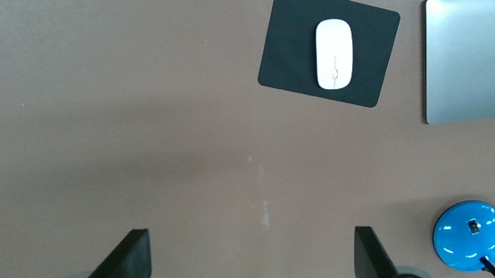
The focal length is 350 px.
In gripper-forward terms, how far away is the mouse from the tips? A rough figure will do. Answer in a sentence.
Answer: The axial distance from the jaws to the mouse is 40 cm.
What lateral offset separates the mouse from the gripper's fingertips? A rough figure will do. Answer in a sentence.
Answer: In the left-right direction, the mouse is displaced from the claw by 10 cm right.
